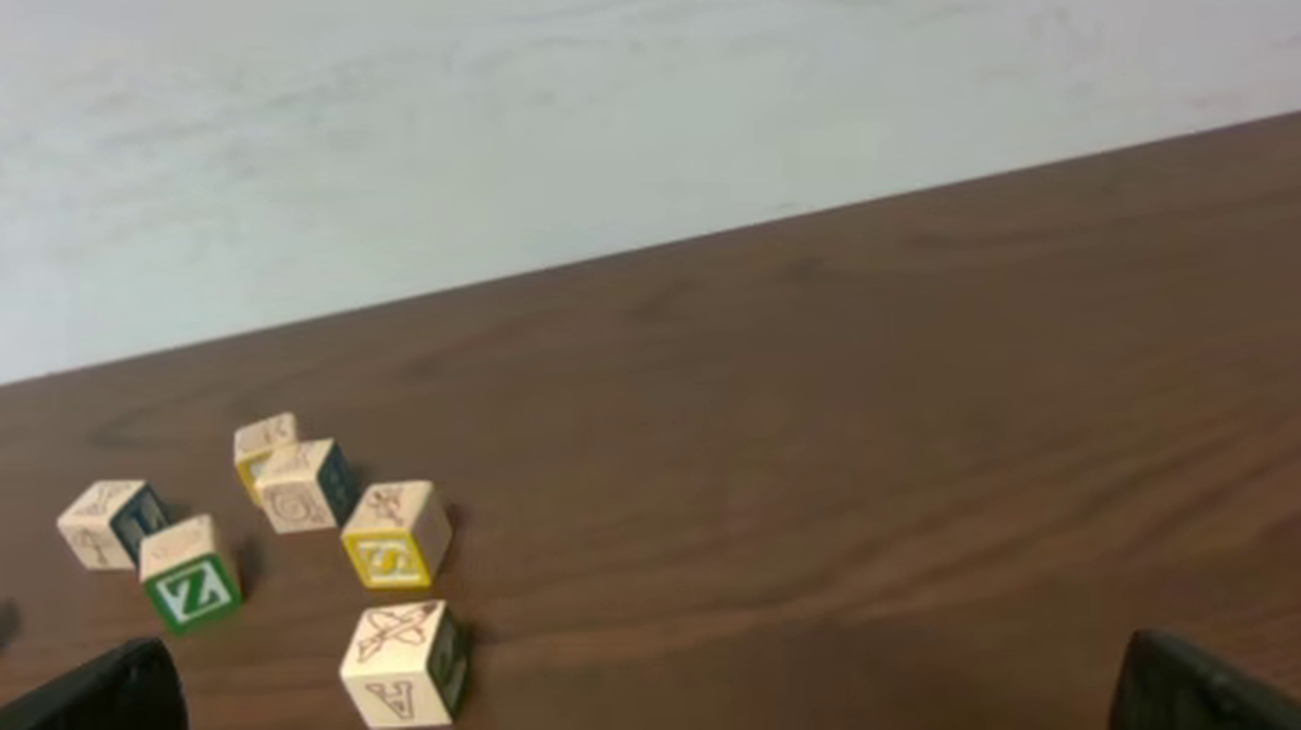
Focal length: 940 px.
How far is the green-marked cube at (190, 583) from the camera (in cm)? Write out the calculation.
Physical span ≈ 4.1 cm
Edge pixels: (168, 528), (206, 622)
Apparent span = √((206 − 168)² + (622 − 528)²) = 101 px
Depth = focal length × physical span / apparent span = 940 × 4.1 / 101 = 38.2 cm
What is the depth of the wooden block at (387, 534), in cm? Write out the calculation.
Physical span ≈ 4.2 cm
Edge pixels: (343, 534), (450, 534)
Apparent span = 450 − 343 = 107 px
Depth = focal length × physical span / apparent span = 940 × 4.2 / 107 = 36.9 cm
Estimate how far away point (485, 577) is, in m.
0.371
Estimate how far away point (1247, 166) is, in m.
0.538
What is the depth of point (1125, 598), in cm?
30.0
